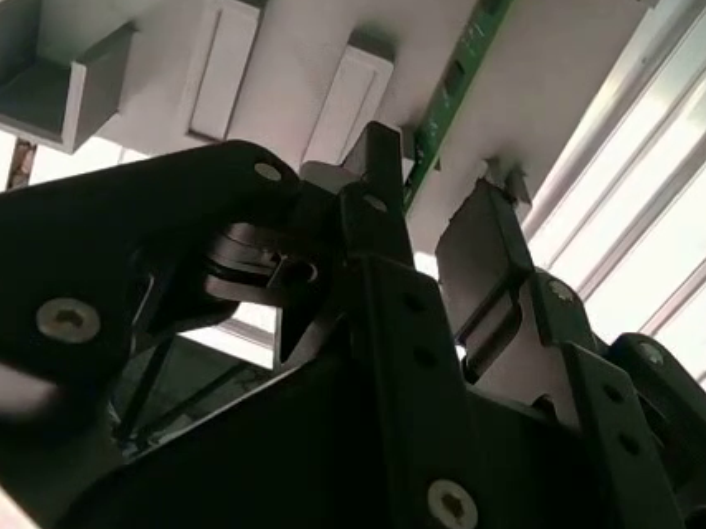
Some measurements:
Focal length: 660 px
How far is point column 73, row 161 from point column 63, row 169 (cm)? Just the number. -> 0.7
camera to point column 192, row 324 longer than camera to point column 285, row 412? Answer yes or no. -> Yes
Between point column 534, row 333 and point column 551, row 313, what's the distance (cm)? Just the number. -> 0.6
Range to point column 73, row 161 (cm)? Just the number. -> 26.9
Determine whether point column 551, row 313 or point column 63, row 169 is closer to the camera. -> point column 551, row 313
